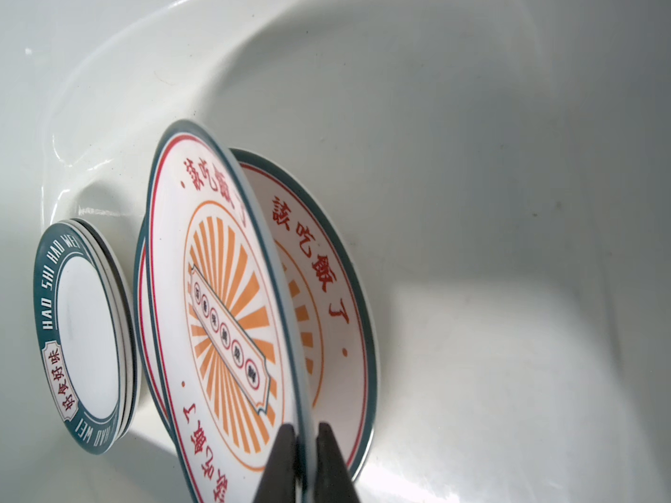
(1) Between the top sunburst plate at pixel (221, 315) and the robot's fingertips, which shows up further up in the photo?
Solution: In the photo, the top sunburst plate at pixel (221, 315) appears further up.
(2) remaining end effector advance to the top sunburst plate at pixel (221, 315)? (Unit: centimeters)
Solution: Estimated 6.2 cm.
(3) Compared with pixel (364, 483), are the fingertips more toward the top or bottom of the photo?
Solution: The fingertips are nearer the top of the photo than pixel (364, 483).
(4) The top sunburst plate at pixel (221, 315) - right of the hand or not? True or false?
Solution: False
